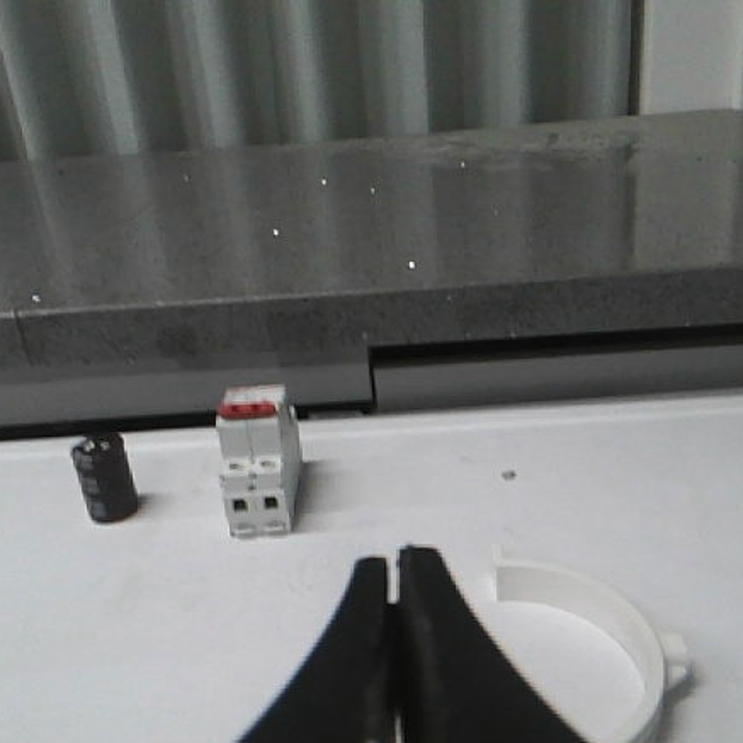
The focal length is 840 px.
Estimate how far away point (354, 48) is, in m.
1.029
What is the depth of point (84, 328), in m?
0.553
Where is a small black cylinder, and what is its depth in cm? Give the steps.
Pixel: (99, 458)
Opposite edges: (93, 436), (117, 519)
Span in the image = √((117 - 93)² + (519 - 436)²) = 86 px
Real span ≈ 5.2 cm
Distance from the camera = focal length × real span / span in the image = 840 × 5.2 / 86 = 50.8 cm
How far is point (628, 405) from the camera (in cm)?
58.3
